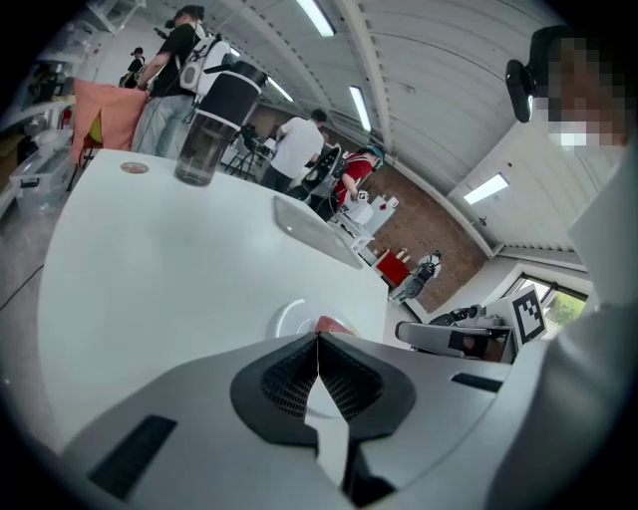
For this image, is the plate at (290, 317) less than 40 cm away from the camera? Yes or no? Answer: Yes.
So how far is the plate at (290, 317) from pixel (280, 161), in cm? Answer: Somewhere around 176.5 cm.
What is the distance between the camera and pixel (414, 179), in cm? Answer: Maybe 305.0 cm.
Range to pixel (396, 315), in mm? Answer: The camera is 2702 mm from pixel (396, 315).
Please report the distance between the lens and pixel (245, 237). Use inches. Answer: Somewhere near 9.5 in.
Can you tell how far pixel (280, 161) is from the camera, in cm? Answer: Somewhere near 148.8 cm.
